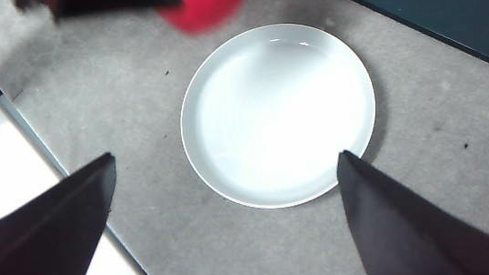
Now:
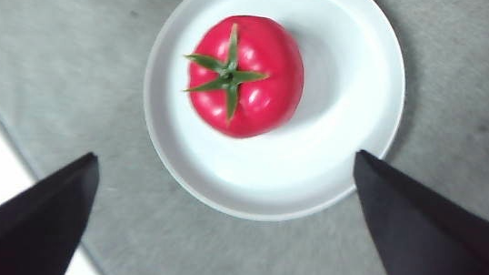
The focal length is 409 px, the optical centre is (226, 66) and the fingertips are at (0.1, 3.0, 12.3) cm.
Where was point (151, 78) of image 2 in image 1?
[184, 116]
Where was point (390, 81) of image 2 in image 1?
[365, 101]
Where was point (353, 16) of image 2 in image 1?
[332, 58]
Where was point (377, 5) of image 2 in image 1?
[350, 49]
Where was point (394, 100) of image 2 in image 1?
[368, 113]
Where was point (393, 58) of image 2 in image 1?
[365, 85]
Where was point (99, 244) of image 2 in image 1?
[145, 253]
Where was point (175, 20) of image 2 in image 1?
[201, 72]
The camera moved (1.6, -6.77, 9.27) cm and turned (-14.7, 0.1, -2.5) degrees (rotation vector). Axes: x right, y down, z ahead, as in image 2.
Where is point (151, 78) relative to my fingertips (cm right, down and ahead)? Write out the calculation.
Match in image 1: (184, 116)
Lens distortion: small
With the camera's turn undone = (184, 116) rotated by (14.7, -0.1, 2.5) degrees = (183, 9)
Disparity in y = 9 − 78 = -69 px
Pixels from centre = 9 − 66 = -57 px
Depth = (focal length × move down − pixels from centre × move ahead) / disparity = (409 × (-6.77) − (-57) × 9.27) / (-69) = (-2768.93 − (-528.39)) / (-69) = -2240.54 / (-69) = 32.5 cm
Right of the camera = (x − centre x) × depth / focal length = (151 − 226) × 32.5 / 409 = -6.0 cm
Down from the camera = (y − centre y) × depth / focal length = (78 − 66) × 32.5 / 409 = 1.0 cm
Offset = (right, down, depth) − fingertips = (-6.0, 1.0, 32.5) − (0.1, 3.0, 12.3) = (-6.1, -2.0, 20.2) cm
If I closed now, would that point be between the fingertips? no
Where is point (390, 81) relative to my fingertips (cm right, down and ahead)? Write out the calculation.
Match in image 1: (365, 101)
Lens distortion: small
With the camera's turn undone = (365, 101) rotated by (14.7, -0.1, 2.5) degrees = (366, 1)
Disparity in y = 1 − 81 = -80 px
Pixels from centre = 1 − 66 = -65 px
Depth = (focal length × move down − pixels from centre × move ahead) / disparity = (409 × (-6.77) − (-65) × 9.27) / (-80) = (-2768.93 − (-602.55)) / (-80) = -2166.38 / (-80) = 27.1 cm
Right of the camera = (x − centre x) × depth / focal length = (390 − 226) × 27.1 / 409 = 10.9 cm
Down from the camera = (y − centre y) × depth / focal length = (81 − 66) × 27.1 / 409 = 1.0 cm
Offset = (right, down, depth) − fingertips = (10.9, 1.0, 27.1) − (0.1, 3.0, 12.3) = (10.8, -2.0, 14.8) cm
If I closed now, would that point be between the fingertips? no
